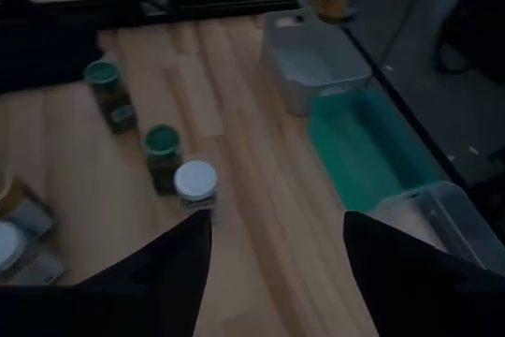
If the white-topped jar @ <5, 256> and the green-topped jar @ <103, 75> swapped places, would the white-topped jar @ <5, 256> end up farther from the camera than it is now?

yes

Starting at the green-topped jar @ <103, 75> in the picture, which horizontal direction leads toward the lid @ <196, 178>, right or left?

right

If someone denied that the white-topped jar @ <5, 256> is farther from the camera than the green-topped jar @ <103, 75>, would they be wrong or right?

right

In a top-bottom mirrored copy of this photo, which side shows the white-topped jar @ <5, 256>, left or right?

left

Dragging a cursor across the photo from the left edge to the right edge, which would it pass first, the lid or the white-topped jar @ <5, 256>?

the white-topped jar

